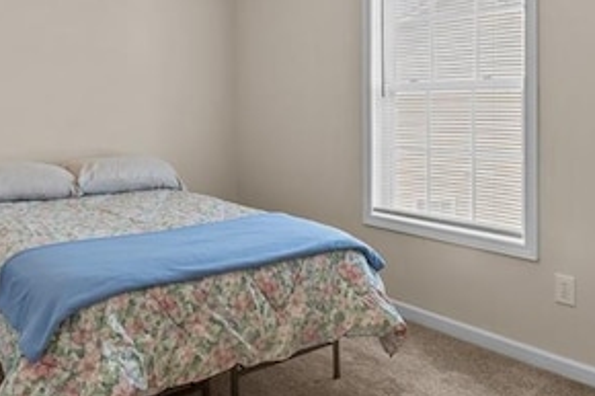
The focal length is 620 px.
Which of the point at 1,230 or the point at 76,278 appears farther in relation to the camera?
the point at 1,230

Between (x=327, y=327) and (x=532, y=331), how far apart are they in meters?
1.13

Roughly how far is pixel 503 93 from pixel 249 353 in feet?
5.82

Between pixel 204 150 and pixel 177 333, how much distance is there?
98.2 inches

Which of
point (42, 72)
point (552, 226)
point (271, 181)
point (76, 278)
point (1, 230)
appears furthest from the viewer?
point (271, 181)

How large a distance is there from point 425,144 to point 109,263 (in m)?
1.97

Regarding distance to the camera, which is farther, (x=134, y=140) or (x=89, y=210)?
(x=134, y=140)

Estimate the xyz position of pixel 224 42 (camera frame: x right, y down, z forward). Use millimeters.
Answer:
(-543, -1153, 4405)

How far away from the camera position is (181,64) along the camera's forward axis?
418cm

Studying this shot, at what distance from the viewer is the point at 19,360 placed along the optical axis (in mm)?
1854

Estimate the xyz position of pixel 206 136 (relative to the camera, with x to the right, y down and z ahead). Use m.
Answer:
(-0.67, -0.45, 4.39)

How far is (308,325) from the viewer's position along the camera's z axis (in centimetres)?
237

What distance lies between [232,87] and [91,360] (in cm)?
299

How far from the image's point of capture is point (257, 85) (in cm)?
430

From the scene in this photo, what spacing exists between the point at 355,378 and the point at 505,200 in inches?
43.8

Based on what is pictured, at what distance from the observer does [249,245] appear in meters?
2.37

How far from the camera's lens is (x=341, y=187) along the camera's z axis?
3.83 meters

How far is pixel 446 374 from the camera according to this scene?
9.53ft

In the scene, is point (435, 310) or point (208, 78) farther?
point (208, 78)

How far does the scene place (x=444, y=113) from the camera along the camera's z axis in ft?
10.9

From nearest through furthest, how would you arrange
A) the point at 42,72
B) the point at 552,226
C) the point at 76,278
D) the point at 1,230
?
the point at 76,278
the point at 1,230
the point at 552,226
the point at 42,72

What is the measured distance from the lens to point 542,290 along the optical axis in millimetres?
2993

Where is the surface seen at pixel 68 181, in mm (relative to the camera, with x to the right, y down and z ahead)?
(-1272, -91, 3283)
